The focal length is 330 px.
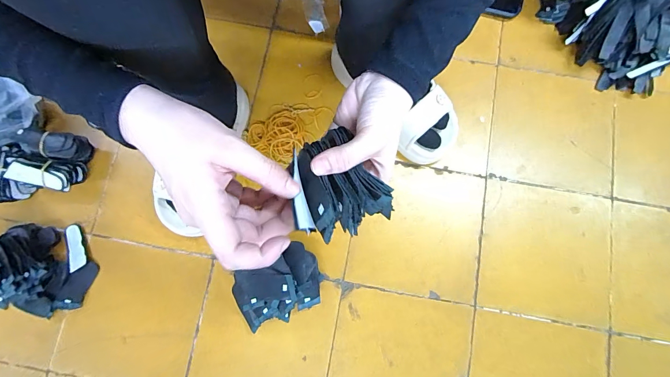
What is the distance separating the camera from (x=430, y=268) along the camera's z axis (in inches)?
20.03

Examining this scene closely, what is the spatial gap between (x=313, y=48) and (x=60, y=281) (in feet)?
1.746

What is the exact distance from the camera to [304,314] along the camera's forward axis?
497 mm

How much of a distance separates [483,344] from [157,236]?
512 mm

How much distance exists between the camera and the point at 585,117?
55.3 cm

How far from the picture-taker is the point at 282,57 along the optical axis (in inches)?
22.60

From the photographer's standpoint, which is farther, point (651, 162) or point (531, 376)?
point (651, 162)

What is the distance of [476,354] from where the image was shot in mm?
482

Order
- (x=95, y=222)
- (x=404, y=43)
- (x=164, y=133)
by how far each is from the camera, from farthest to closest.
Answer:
(x=95, y=222), (x=404, y=43), (x=164, y=133)

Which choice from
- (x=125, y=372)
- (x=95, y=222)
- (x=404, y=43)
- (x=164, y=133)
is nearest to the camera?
(x=164, y=133)

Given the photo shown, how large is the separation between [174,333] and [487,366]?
1.495 ft

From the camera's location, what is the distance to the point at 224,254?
20.5 cm

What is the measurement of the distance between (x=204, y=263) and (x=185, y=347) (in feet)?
0.397

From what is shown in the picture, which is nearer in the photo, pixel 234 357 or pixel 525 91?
pixel 234 357

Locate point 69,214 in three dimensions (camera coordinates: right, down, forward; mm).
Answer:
(-417, 40, 523)

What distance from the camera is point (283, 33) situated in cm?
58.1

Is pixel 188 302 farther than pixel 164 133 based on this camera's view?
Yes

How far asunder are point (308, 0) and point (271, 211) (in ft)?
1.187

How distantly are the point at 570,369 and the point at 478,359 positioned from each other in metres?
0.129

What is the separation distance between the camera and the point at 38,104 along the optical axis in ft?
1.735

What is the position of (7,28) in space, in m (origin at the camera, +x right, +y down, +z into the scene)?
(-0.222, -0.109, 0.226)

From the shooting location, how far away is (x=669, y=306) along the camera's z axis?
19.13 inches

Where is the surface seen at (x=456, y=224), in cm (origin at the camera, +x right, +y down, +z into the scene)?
(19.0, 5.6, 52.1)
